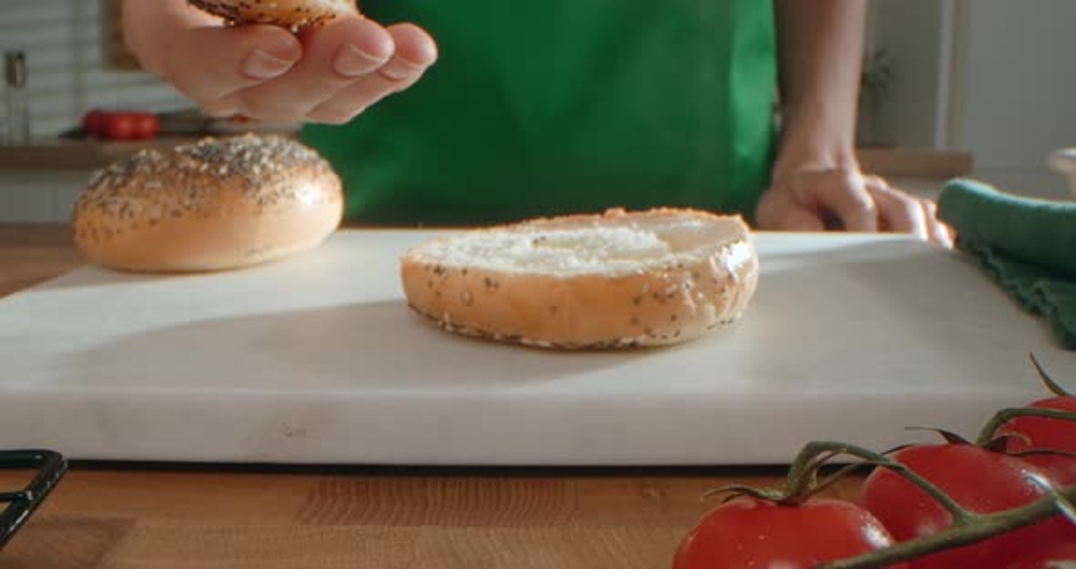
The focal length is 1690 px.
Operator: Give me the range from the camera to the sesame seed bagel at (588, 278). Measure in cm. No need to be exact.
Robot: 49 cm
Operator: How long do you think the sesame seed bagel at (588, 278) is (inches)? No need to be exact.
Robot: 4 in
